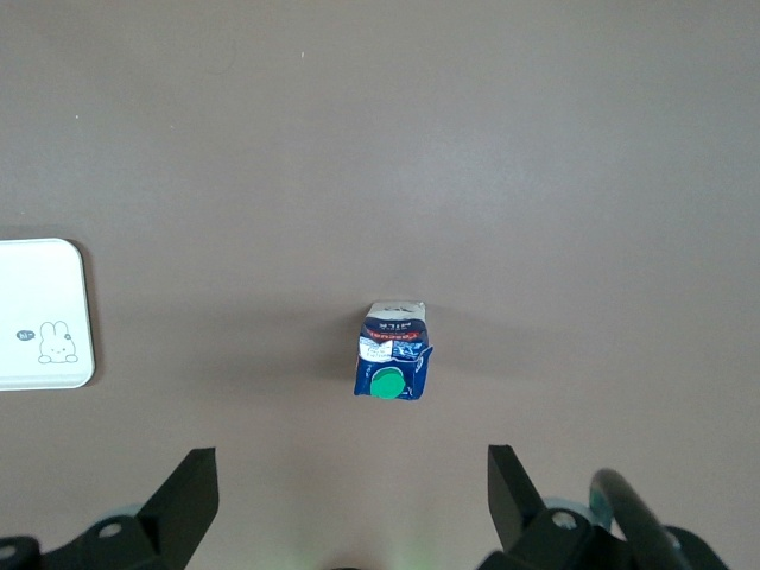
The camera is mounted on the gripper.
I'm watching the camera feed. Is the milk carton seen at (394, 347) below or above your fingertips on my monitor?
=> The milk carton seen at (394, 347) appears above the fingertips in the frame.
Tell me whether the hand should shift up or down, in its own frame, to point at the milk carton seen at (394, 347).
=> For pointing at the milk carton seen at (394, 347), the required vertical shift in the gripper's frame is down.
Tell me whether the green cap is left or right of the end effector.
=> Right, no doubt.
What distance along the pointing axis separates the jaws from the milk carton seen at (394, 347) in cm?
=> The milk carton: 28.3 centimeters.
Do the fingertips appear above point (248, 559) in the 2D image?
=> Yes.
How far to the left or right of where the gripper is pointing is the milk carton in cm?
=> Roughly 2.5 centimeters to the right for the milk carton.
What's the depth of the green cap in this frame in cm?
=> 45.3 centimeters from the camera.
